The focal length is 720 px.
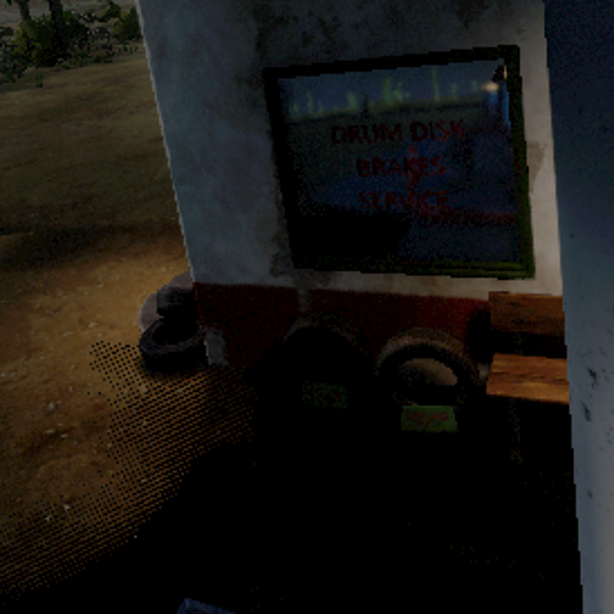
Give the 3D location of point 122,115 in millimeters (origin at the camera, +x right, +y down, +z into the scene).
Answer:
(-4783, -4948, 17533)

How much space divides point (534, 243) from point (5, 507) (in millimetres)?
4014

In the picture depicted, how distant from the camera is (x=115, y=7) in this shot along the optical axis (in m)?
69.4

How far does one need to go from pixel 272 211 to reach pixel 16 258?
17.4 ft

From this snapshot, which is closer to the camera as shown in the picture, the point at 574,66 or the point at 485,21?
the point at 574,66

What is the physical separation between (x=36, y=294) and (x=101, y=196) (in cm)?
358

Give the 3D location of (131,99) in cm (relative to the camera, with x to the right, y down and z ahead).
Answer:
(-505, -594, 1940)

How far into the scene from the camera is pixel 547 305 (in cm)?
495

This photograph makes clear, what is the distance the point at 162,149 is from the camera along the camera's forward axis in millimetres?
13703

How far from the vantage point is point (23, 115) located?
19731 millimetres

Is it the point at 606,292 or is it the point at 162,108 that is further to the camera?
the point at 162,108

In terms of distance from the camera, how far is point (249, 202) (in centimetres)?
555

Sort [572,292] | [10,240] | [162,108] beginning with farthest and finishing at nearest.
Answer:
1. [10,240]
2. [162,108]
3. [572,292]

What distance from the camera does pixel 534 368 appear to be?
16.5 feet

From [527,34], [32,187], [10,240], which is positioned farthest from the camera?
[32,187]

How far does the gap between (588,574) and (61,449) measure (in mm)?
4925

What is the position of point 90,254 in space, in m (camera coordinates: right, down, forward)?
(-2.79, -0.70, 9.03)

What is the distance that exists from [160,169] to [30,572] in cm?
865

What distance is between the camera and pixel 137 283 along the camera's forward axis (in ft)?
26.7

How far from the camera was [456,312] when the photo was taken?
540cm

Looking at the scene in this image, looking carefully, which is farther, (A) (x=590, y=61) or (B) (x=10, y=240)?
(B) (x=10, y=240)

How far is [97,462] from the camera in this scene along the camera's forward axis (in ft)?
18.0

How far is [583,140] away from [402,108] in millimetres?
4063
